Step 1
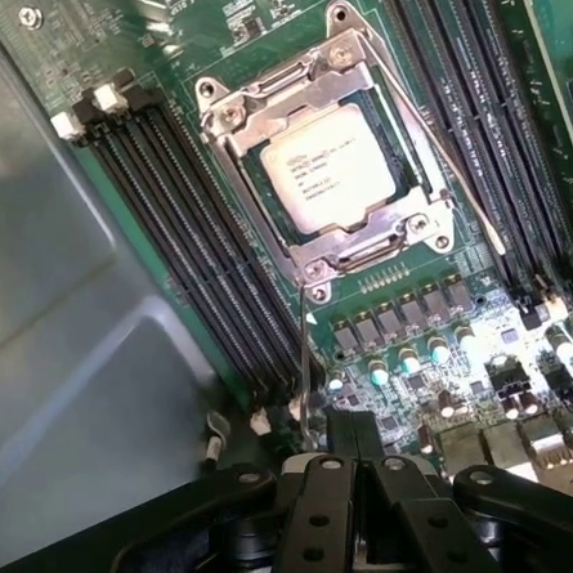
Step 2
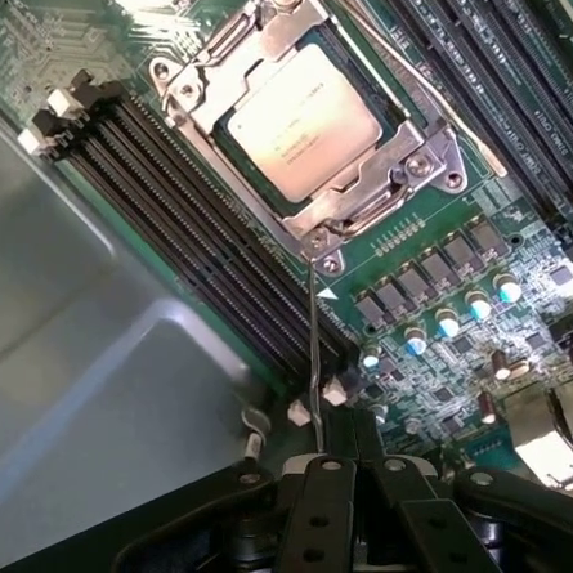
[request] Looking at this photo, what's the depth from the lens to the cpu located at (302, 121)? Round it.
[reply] 17 cm from the camera.
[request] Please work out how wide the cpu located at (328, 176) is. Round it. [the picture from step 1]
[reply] 4 cm or so.
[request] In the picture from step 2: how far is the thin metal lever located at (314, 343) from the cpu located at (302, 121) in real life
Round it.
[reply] Best guess: 9 cm.
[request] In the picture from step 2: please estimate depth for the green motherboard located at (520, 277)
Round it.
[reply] The green motherboard located at (520, 277) sits about 19 cm away.
